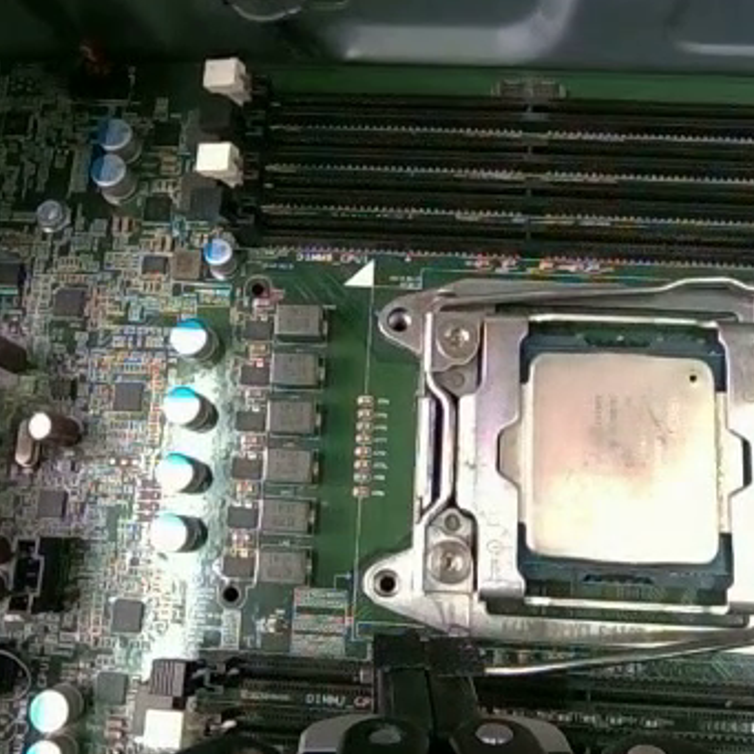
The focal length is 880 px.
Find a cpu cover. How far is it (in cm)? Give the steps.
Pixel: (622, 317)
Opposite edges: (613, 287), (617, 665)
Size in pixels = √((617 - 613)² + (665 - 287)²) = 378 px
Actual size ≈ 7.8 cm
Distance = focal length · actual size / size in pixels = 880 · 7.8 / 378 = 18.2 cm
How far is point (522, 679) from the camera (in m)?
0.172
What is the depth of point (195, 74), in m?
0.211
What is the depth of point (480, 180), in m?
0.197
